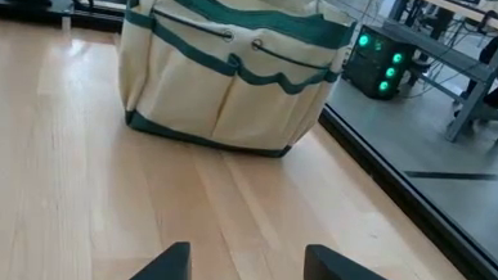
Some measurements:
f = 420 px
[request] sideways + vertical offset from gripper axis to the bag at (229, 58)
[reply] right 0.004 m, up 0.041 m
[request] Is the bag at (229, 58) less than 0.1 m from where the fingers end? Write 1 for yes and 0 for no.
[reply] 0
